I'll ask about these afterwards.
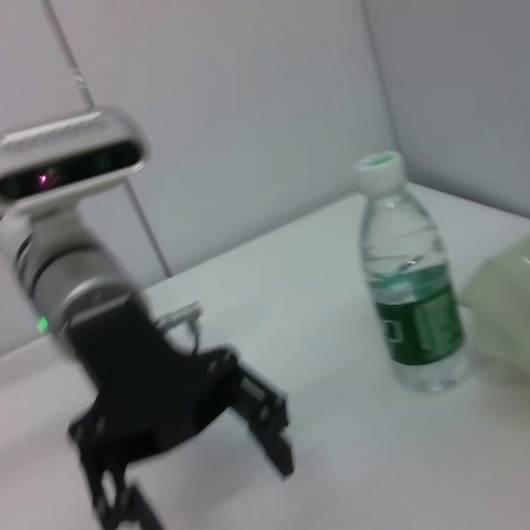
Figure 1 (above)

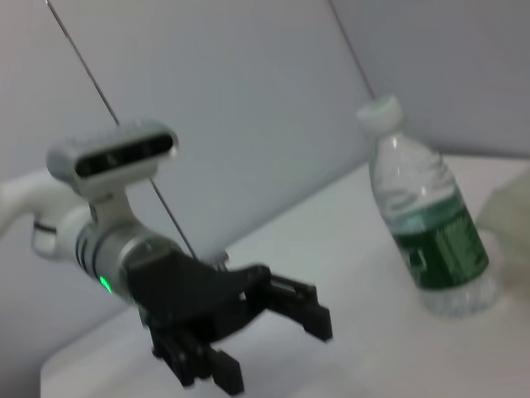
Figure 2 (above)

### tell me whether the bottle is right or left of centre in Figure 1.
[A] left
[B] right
B

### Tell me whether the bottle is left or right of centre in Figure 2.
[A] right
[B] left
A

